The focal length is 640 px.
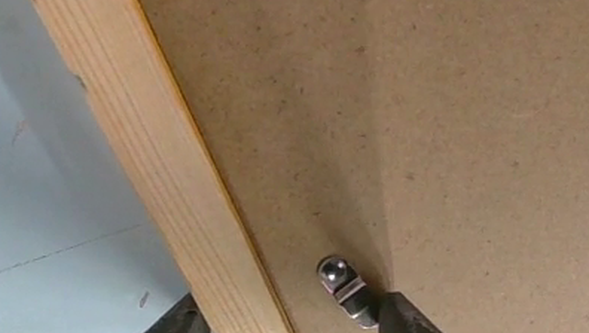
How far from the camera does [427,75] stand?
0.445ft

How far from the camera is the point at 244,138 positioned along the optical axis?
13.4 centimetres

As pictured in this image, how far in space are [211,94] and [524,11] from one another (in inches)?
2.60

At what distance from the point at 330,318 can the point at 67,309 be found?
0.206 feet

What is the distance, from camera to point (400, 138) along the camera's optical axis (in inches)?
5.53

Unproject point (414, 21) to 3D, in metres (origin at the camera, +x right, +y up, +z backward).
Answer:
(0.024, 0.029, -0.130)

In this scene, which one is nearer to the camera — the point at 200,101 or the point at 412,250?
the point at 200,101

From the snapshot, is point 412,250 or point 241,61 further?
point 412,250

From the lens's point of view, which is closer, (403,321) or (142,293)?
(403,321)

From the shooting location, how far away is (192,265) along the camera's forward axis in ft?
0.434

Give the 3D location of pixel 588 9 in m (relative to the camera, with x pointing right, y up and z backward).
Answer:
(0.062, 0.033, -0.136)

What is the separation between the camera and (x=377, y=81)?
0.134 metres

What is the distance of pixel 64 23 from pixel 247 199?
0.052 m

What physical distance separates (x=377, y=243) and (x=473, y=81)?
0.140 ft

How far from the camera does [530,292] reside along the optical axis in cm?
16.6

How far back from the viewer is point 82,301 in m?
0.145

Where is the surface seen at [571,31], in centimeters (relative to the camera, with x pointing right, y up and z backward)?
(5.9, 2.8, -13.8)

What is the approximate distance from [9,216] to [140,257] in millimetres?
28

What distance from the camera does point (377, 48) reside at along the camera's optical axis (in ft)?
0.431

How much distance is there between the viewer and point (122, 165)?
0.399ft
